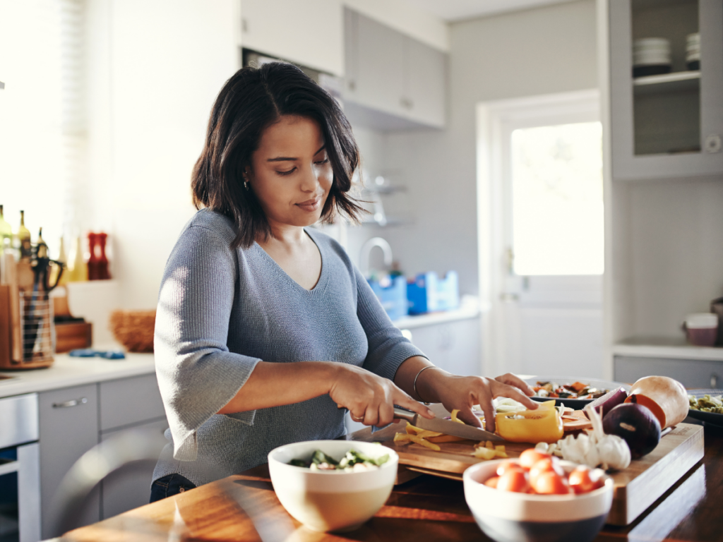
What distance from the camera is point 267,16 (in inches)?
110

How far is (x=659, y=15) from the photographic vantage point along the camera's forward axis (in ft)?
8.95

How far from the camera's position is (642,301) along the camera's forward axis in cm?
303

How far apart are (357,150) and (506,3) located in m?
3.09

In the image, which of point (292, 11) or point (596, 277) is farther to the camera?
point (596, 277)

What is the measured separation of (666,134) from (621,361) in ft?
3.13

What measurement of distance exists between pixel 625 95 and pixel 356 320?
1961 millimetres

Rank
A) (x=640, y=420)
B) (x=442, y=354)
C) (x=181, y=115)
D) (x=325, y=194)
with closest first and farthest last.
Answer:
(x=640, y=420) → (x=325, y=194) → (x=181, y=115) → (x=442, y=354)

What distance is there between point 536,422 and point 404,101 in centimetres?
321

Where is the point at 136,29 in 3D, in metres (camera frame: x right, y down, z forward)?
(-0.99, -1.06, 2.88)

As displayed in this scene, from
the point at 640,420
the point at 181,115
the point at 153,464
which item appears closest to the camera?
the point at 640,420

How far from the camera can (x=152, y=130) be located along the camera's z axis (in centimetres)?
287

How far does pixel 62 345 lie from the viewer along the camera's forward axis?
8.34 feet

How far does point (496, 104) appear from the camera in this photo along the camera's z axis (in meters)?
4.26

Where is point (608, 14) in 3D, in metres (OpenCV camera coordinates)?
(1.03, -1.07, 2.75)

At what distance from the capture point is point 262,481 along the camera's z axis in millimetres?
934

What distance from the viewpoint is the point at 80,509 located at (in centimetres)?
207

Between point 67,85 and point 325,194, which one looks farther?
point 67,85

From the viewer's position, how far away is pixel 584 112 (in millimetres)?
4059

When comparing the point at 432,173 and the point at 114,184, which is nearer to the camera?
the point at 114,184

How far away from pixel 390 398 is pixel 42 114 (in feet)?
8.43

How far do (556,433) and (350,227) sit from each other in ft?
10.6

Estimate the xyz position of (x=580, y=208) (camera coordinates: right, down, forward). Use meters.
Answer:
(1.35, -0.38, 4.04)
